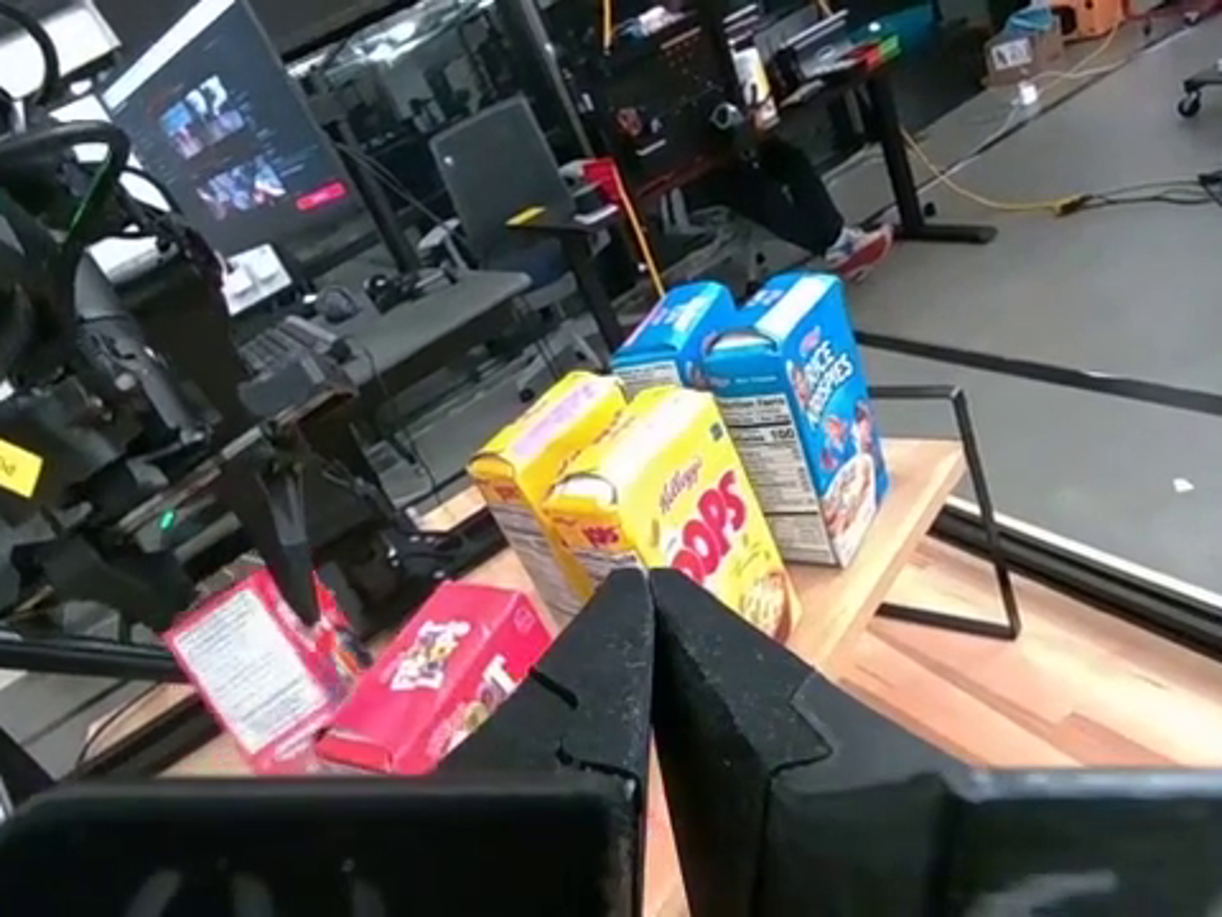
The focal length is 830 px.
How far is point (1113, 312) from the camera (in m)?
2.370
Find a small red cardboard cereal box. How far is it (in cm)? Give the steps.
Pixel: (258, 661)
Edges: (214, 717), (330, 638)
Span in pixels = √((330 - 214)² + (717 - 638)²) = 140 px
True span ≈ 5.5 cm
Distance = focal length × true span / span in pixels = 830 × 5.5 / 140 = 32.6 cm
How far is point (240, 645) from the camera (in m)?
0.342
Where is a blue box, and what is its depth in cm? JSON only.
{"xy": [782, 370], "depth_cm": 35.2}
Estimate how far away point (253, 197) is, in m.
1.261
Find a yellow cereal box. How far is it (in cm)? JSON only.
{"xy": [653, 505], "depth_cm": 31.1}
